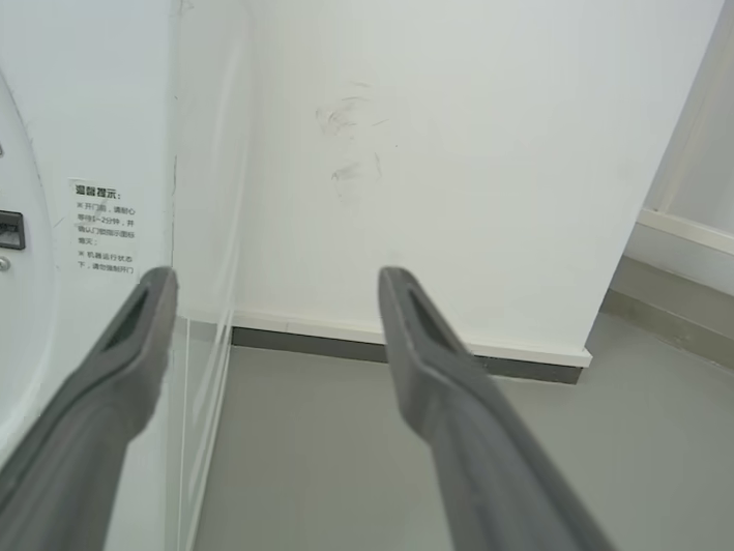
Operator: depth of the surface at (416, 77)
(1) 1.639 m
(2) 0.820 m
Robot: 2
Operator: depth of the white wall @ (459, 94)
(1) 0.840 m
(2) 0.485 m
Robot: 1
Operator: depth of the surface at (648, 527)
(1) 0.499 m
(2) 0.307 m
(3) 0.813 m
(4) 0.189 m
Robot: 3
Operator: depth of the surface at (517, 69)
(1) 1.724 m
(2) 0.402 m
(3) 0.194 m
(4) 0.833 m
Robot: 4
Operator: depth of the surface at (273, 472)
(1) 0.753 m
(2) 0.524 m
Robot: 1
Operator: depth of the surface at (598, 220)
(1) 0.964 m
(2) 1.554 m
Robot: 1
